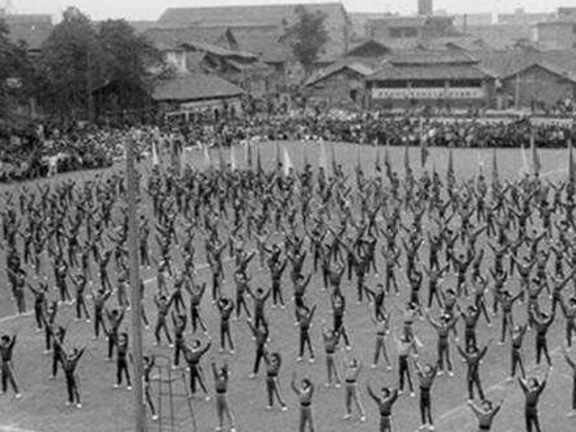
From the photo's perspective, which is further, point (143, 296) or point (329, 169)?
point (329, 169)

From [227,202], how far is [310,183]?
9.76 feet

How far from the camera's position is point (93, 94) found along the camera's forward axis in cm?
6435

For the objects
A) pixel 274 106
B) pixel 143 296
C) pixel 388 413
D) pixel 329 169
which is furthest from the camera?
pixel 274 106

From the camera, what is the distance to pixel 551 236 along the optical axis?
30454 millimetres

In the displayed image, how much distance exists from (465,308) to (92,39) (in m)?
43.1

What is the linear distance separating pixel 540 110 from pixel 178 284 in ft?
160

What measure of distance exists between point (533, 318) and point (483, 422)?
16.4ft

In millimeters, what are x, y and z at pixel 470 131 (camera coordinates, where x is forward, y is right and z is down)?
(54906, 9238, -4271)

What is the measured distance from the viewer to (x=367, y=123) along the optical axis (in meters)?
59.7

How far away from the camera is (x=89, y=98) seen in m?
63.4

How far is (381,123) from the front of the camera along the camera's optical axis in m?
58.9

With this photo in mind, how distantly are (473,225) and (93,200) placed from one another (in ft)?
45.1

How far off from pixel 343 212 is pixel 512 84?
139 ft

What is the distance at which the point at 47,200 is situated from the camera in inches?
1384

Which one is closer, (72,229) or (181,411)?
(181,411)

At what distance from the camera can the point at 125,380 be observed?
766 inches

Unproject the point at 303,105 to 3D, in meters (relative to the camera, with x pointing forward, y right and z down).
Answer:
(75.49, 1.05, -7.69)

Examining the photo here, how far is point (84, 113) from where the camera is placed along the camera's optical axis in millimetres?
65341

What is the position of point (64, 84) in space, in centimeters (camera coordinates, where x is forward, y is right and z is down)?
(6182, -1269, -748)

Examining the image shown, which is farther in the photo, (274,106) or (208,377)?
(274,106)

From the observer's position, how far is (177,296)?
75.1 feet

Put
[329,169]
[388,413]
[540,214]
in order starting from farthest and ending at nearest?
[329,169], [540,214], [388,413]
